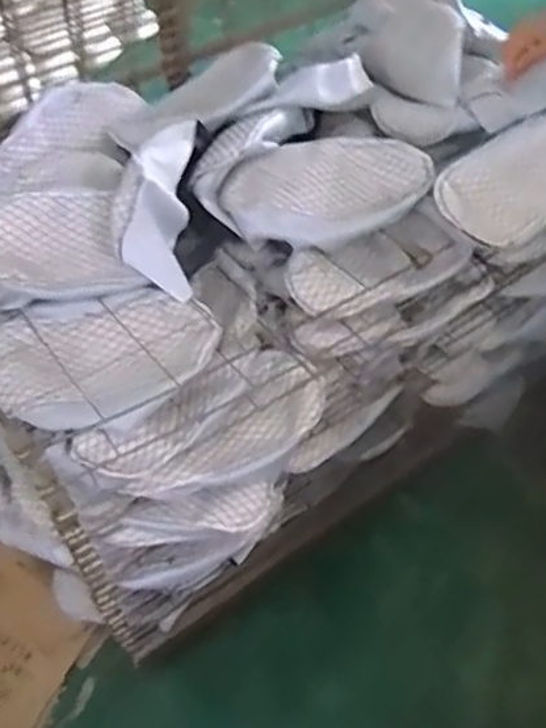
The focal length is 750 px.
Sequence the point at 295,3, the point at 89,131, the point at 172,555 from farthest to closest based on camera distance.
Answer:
the point at 295,3
the point at 89,131
the point at 172,555

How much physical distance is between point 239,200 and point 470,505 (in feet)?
2.418

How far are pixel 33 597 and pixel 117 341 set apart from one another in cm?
60.8

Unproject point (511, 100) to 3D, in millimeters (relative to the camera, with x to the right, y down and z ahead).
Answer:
(376, -416, 1179)

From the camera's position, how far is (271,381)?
3.458 ft

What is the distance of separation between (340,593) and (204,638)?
24.6cm

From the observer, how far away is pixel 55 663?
52.70 inches

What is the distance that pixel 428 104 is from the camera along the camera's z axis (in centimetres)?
123.3

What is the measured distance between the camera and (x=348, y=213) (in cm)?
107.8

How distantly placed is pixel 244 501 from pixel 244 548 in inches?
7.37

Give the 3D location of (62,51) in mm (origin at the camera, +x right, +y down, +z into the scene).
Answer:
(-339, -503, 1211)

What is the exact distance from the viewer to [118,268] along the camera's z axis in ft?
3.289

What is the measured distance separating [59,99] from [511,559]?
3.612 ft

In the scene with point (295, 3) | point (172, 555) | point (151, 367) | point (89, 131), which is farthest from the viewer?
point (295, 3)

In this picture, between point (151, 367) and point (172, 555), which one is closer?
point (151, 367)

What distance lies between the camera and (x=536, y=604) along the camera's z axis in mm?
1291

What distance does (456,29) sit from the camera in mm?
1212

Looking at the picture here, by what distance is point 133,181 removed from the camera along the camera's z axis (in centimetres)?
95.9

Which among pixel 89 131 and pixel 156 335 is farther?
pixel 89 131

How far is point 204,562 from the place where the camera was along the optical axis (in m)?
1.153

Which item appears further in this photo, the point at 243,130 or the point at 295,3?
the point at 295,3

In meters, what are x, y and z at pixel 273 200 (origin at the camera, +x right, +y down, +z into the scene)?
(0.001, -0.234, 1.073)

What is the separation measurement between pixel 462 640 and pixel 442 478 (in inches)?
11.91
